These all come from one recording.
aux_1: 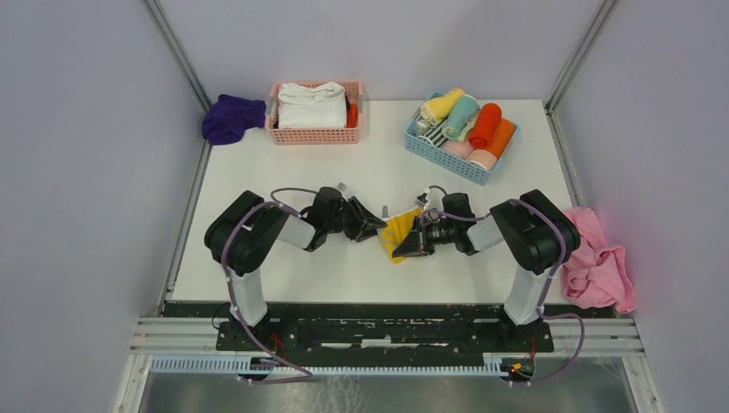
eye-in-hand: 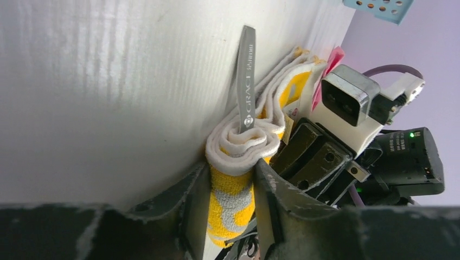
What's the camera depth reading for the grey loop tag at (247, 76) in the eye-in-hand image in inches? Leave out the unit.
5.1
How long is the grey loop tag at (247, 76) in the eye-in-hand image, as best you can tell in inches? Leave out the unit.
2.2
